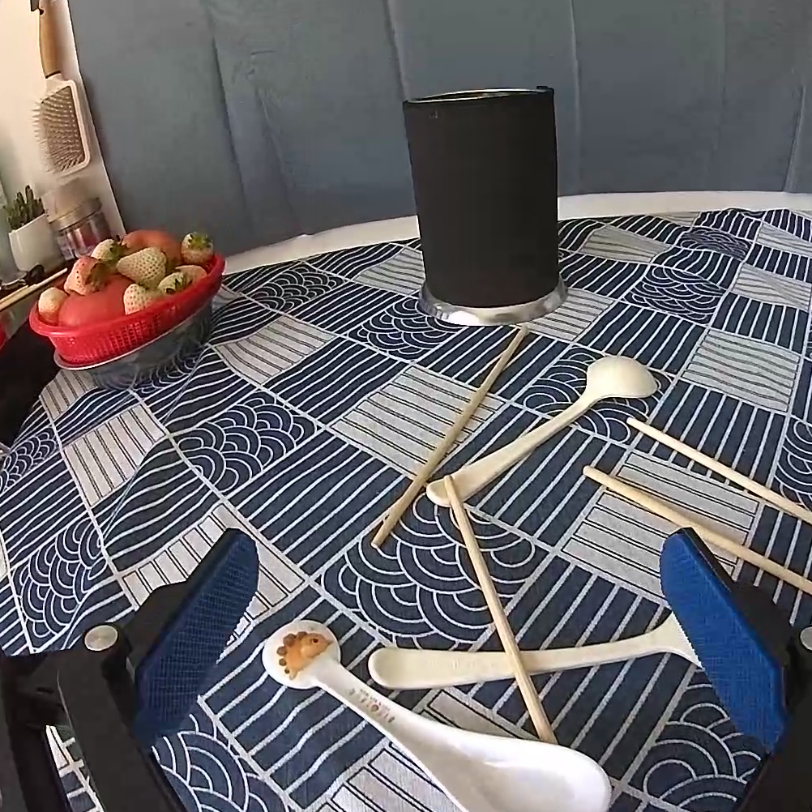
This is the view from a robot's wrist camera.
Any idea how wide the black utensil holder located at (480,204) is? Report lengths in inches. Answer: Roughly 3.9 inches.
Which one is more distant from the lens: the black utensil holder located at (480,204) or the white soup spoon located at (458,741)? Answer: The black utensil holder.
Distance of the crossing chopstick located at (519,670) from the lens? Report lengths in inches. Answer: Roughly 6.0 inches.
